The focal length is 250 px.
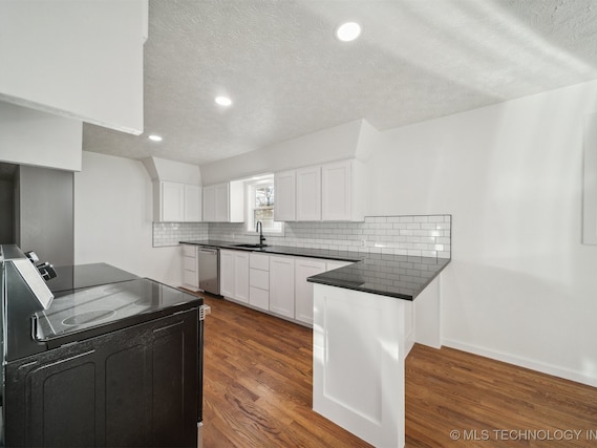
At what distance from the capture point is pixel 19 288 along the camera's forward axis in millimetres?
863

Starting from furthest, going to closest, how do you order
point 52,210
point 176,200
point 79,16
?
1. point 176,200
2. point 52,210
3. point 79,16

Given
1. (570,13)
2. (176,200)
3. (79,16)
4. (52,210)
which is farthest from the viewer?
(176,200)

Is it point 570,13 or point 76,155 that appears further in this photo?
point 76,155

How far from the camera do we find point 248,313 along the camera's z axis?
3614 millimetres

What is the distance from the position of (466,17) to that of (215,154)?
369cm

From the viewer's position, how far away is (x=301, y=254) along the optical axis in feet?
10.2

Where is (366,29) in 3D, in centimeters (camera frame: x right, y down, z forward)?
(41, -114, 145)

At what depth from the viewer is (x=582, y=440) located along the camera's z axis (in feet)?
4.70

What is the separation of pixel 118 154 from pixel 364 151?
13.2 ft

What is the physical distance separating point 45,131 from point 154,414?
2260mm

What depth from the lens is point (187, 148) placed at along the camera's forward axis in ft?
12.6

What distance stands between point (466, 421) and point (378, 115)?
266 centimetres

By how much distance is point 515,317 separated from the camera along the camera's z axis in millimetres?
2226

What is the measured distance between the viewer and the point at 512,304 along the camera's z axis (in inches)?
88.1

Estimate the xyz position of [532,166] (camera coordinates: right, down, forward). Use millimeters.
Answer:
(2102, -516, 2154)

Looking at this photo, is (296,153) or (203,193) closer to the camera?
(296,153)

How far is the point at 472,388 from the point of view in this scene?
1.90 meters

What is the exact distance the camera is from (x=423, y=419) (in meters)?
1.61

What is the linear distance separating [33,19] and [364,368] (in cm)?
204

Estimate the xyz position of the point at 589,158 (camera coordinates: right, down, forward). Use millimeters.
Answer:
(2353, -525, 1926)

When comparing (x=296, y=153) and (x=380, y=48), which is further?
(x=296, y=153)

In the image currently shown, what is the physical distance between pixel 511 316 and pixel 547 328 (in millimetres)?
246
